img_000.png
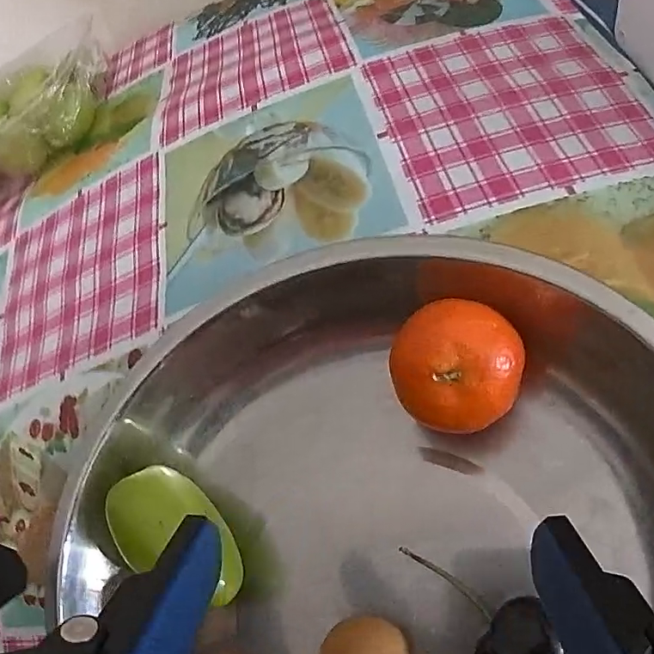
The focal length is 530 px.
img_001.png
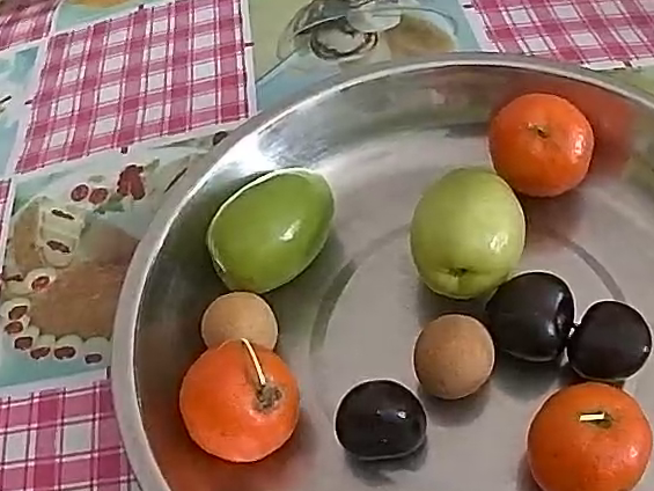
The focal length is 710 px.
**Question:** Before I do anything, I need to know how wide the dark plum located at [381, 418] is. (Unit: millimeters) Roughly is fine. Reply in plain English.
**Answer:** Something like 28 millimetres.

